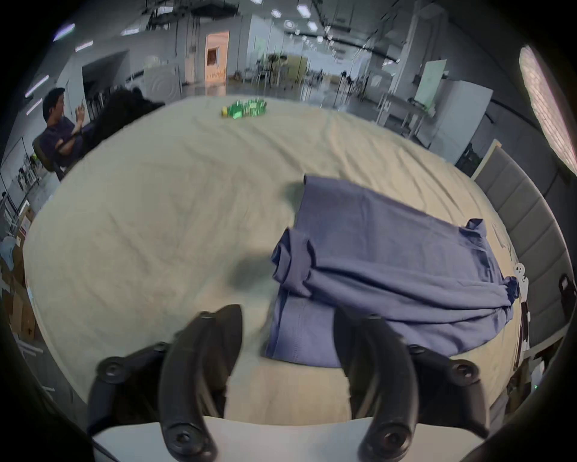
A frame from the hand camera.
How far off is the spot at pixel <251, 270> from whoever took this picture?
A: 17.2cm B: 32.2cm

A

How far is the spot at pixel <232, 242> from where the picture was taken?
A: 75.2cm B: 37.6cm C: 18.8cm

C

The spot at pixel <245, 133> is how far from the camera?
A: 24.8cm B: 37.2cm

B

